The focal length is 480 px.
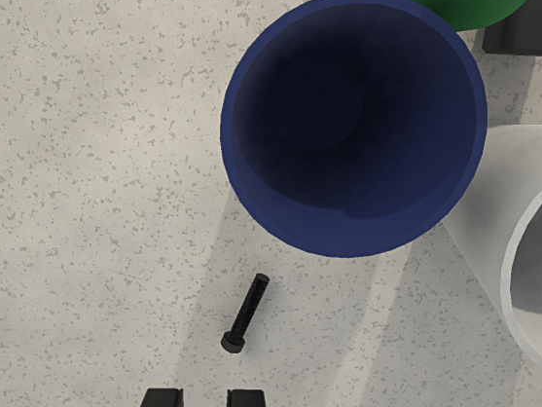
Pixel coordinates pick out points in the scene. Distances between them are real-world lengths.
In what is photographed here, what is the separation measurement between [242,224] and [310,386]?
10.5 cm

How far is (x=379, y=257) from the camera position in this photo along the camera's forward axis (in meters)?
0.25

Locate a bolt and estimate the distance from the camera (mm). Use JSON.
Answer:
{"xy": [244, 315], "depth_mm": 249}

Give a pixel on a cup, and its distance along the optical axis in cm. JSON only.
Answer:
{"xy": [353, 124], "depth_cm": 22.7}

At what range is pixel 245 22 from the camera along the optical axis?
0.22 m

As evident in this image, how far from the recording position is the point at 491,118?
23.3 centimetres

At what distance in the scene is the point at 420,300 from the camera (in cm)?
26.0

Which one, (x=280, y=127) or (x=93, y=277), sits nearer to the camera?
(x=280, y=127)

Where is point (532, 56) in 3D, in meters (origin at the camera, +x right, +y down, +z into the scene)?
(0.121, -0.068, 0.225)

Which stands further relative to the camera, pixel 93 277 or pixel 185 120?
pixel 93 277

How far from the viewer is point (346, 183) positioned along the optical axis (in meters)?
0.19

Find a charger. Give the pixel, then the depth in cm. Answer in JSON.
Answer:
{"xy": [532, 25], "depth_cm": 19.5}

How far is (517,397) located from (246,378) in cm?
15.6

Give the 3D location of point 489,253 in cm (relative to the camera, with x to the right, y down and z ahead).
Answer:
(7.1, 1.6, 15.8)

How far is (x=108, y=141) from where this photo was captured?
23.1cm

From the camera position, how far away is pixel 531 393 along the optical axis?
0.918 ft

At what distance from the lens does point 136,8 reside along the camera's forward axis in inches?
8.41

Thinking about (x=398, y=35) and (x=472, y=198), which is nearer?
(x=398, y=35)

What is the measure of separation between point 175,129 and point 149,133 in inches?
0.51

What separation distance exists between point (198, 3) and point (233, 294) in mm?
145
